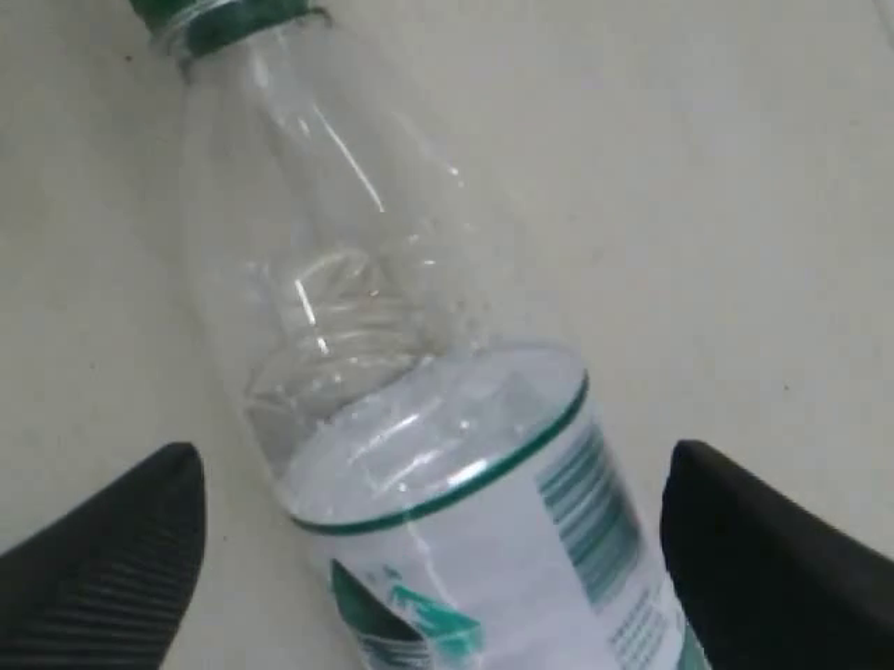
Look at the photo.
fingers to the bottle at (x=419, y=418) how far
1.5 cm

